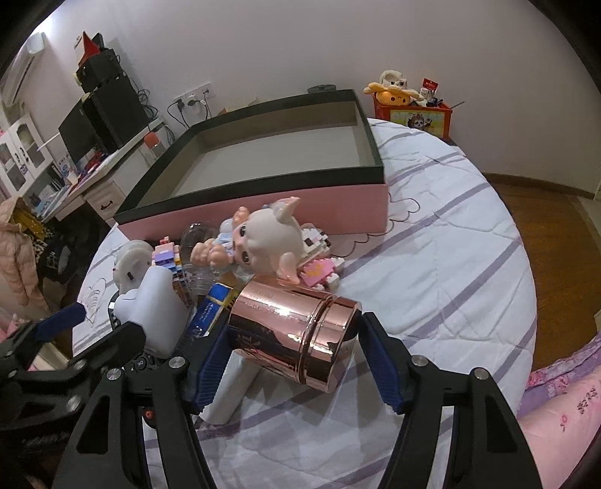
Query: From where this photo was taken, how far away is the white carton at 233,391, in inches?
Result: 4.5 inches
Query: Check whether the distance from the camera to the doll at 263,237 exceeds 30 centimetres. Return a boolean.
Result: False
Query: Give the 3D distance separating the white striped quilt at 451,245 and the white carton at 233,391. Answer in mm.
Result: 181 millimetres
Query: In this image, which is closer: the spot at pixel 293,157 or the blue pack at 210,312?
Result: The blue pack at 210,312
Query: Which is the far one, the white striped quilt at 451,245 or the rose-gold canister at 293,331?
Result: The white striped quilt
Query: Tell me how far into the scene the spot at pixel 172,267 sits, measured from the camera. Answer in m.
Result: 0.148 metres
